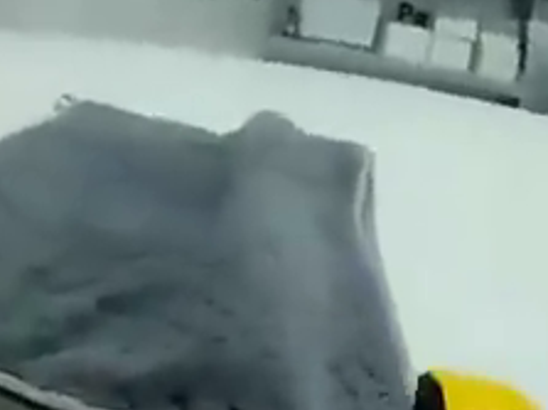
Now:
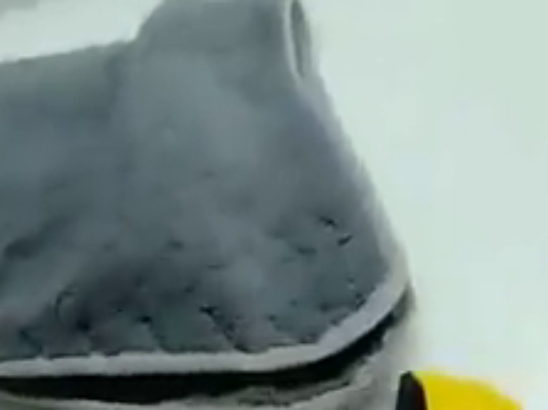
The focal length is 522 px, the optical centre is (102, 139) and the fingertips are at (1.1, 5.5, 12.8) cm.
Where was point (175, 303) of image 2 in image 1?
[258, 405]
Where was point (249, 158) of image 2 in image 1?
[320, 295]
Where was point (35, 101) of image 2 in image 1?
[120, 156]
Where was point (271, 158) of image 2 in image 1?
[337, 302]
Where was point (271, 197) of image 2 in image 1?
[333, 337]
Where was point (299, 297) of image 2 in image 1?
out of view
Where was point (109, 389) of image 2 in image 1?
out of view
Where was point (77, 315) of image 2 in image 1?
[172, 388]
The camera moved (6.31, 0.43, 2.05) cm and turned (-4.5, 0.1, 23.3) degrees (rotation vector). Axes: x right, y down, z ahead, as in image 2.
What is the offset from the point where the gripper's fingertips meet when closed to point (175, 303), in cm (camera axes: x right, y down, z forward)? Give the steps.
Match in image 1: (258, 405)
Lens distortion: too large to triangulate
Depth ≈ 14.4 cm
Right of the camera ≈ 2.1 cm
Down from the camera ≈ 4.7 cm
Offset = (right, down, depth) - fingertips = (2.1, 4.7, 14.4) - (1.1, 5.5, 12.8) = (1.0, -0.8, 1.6) cm
Between the fingers? no
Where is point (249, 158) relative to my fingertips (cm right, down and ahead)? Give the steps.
Match in image 1: (320, 295)
Lens distortion: too large to triangulate
Depth ≈ 20.2 cm
Right of the camera = (x - centre x) × depth / focal length = (249 - 102) × 20.2 / 522 = 5.7 cm
Down from the camera = (y - centre y) × depth / focal length = (158 - 139) × 20.2 / 522 = 0.7 cm
Offset = (right, down, depth) - fingertips = (5.7, 0.7, 20.2) - (1.1, 5.5, 12.8) = (4.6, -4.8, 7.4) cm
Between the fingers? no
